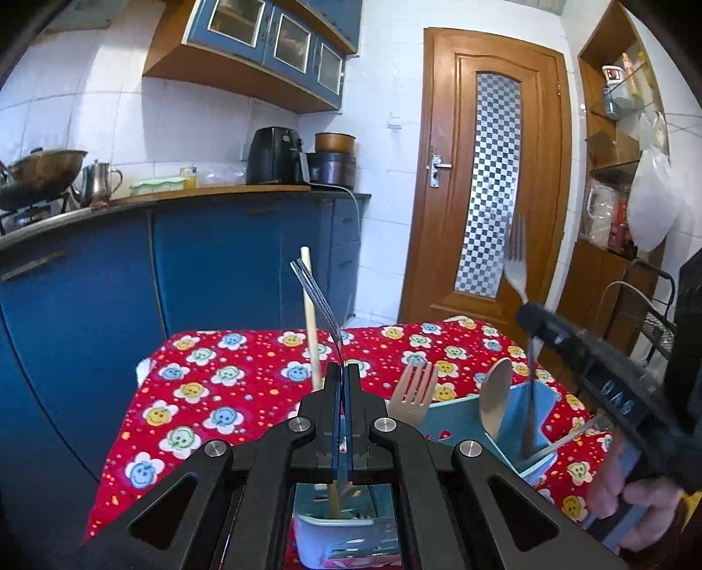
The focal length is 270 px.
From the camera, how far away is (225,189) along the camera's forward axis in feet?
1.93

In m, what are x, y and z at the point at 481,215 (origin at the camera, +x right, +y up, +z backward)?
(0.721, 0.449, -1.253)

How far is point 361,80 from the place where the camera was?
1.23m

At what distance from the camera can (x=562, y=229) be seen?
1073mm

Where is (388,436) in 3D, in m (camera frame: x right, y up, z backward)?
(0.013, -0.041, -0.074)

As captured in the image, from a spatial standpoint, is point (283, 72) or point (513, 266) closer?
point (513, 266)

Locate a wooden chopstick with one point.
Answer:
(310, 320)

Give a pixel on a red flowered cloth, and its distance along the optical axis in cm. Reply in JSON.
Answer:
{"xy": [220, 395], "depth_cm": 26.7}

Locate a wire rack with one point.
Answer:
(650, 316)

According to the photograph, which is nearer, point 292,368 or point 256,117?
point 292,368

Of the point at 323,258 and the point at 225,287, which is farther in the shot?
the point at 323,258

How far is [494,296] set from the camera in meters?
1.37

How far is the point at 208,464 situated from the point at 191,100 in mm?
1321

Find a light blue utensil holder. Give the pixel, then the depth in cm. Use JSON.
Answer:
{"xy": [334, 522], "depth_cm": 7.7}

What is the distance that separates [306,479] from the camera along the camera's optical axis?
0.216 feet

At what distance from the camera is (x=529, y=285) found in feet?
4.12

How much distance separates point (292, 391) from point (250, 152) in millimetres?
1143

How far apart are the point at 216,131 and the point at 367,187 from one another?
0.89 m

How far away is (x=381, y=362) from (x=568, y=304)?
1.28m

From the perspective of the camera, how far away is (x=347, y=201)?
129.4 cm

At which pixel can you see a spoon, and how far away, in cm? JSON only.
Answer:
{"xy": [496, 395], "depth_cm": 14.2}

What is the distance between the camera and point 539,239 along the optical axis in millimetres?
1156

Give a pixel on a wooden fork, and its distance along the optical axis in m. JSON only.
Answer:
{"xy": [415, 395], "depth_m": 0.134}
